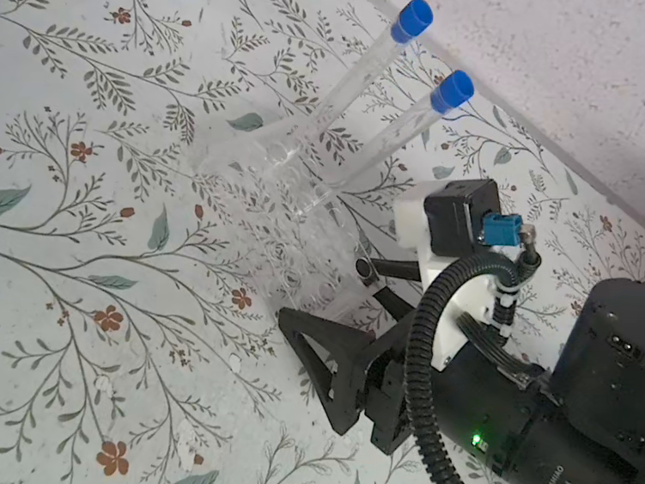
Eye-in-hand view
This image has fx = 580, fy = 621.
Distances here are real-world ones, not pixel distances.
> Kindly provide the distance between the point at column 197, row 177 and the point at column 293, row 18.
About 18.8 cm.
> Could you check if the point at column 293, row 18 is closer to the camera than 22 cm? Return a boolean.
False
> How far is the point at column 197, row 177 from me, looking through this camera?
40.5 cm or so.
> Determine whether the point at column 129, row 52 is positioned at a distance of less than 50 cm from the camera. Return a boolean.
True
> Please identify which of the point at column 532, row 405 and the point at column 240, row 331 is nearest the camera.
The point at column 532, row 405 is closest.
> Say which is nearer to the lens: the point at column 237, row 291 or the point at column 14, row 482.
The point at column 14, row 482 is closer.
